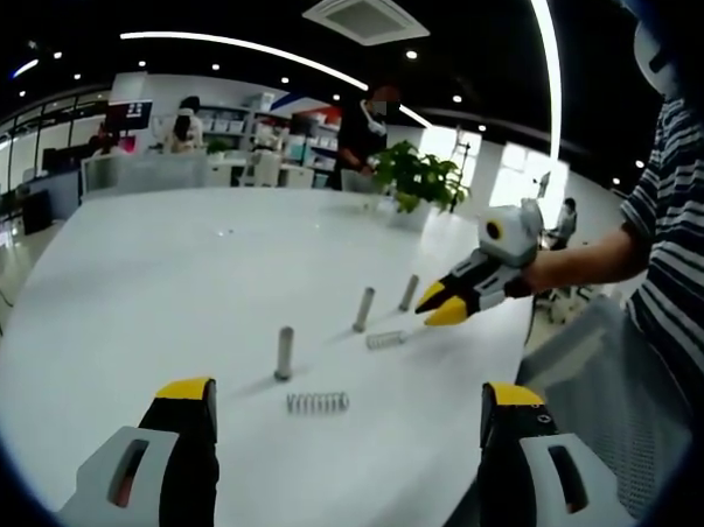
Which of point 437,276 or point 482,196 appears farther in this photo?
point 482,196

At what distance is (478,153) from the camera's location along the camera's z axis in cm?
444.5

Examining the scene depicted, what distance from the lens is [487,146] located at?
4.26 metres

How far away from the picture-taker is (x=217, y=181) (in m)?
2.40

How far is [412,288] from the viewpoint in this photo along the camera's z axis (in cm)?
35.4

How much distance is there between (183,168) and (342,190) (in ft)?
3.38

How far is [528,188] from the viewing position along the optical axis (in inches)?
150.48

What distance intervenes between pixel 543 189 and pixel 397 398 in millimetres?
3573

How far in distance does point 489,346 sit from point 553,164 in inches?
191.31

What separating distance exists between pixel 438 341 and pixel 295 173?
3138 millimetres

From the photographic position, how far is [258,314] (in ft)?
0.94

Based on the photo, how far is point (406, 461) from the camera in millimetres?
148

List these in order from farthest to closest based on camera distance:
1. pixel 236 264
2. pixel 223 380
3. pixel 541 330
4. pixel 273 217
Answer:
pixel 541 330 → pixel 273 217 → pixel 236 264 → pixel 223 380

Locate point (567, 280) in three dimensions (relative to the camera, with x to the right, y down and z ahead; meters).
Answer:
(0.306, 0.022, 0.252)

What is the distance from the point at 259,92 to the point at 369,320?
5.74 metres

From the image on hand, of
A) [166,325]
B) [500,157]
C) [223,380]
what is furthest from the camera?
[500,157]

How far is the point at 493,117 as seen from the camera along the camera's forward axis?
3.57m

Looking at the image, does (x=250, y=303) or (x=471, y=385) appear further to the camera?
(x=250, y=303)

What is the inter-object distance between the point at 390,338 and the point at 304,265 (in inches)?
8.58

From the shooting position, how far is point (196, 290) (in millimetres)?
293

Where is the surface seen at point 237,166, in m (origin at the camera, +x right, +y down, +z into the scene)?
(-1.369, -1.173, 2.585)

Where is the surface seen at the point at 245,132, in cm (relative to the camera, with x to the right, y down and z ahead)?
(-226.4, -280.8, 440.8)

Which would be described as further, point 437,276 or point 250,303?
point 437,276
